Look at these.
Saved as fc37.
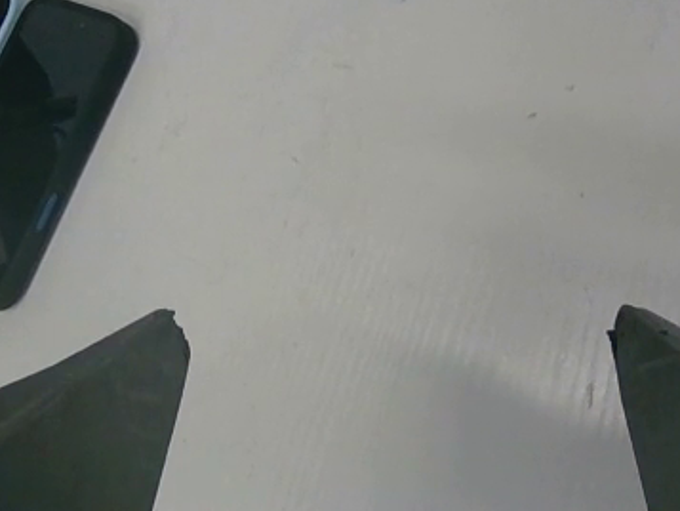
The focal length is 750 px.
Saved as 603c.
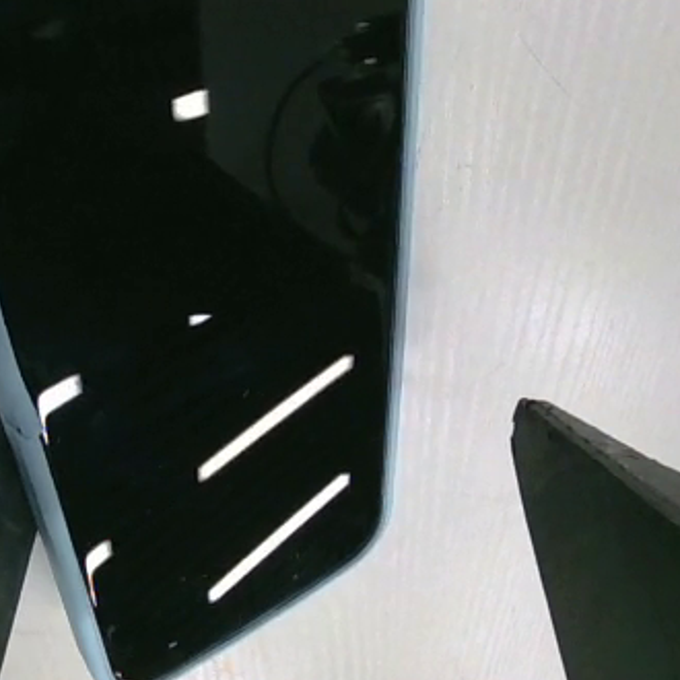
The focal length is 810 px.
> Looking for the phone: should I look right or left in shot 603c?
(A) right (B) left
(B)
